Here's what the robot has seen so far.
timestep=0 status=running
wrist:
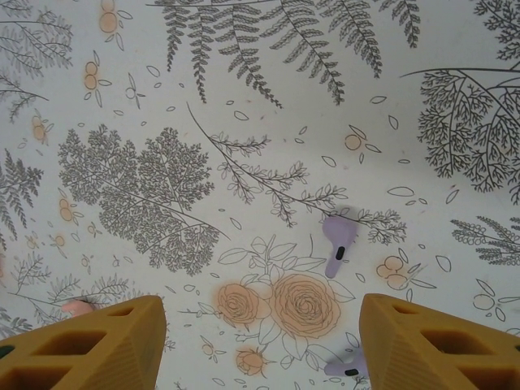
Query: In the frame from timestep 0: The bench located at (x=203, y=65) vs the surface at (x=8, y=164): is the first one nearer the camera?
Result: yes
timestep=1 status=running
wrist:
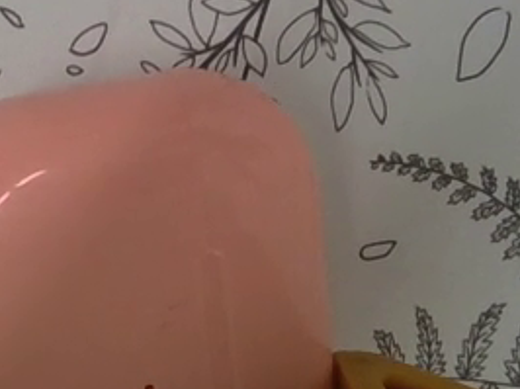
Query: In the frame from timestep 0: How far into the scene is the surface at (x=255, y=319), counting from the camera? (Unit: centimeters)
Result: 19.1 cm
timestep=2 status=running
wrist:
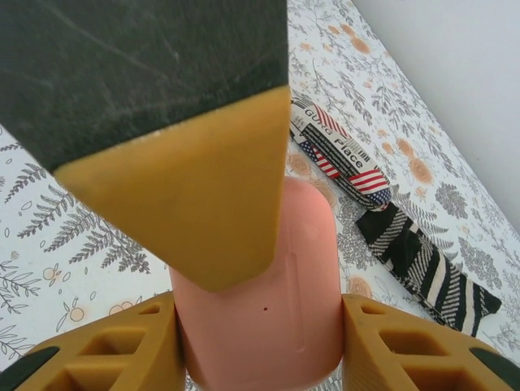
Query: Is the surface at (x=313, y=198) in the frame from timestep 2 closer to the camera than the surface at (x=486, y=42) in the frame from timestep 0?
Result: yes
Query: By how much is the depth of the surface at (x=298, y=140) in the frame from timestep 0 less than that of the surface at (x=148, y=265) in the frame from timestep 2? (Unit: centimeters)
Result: 8.4 cm
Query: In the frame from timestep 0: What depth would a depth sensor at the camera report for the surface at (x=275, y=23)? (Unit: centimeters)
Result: 15.3 cm
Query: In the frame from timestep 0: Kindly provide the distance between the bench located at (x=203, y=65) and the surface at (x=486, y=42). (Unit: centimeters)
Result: 12.8 cm
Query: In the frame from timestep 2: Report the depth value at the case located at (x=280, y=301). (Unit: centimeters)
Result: 7.7 cm
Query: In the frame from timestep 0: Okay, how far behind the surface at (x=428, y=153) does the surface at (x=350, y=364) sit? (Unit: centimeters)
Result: 2.7 cm
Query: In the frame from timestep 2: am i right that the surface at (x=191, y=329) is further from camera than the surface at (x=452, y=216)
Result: no
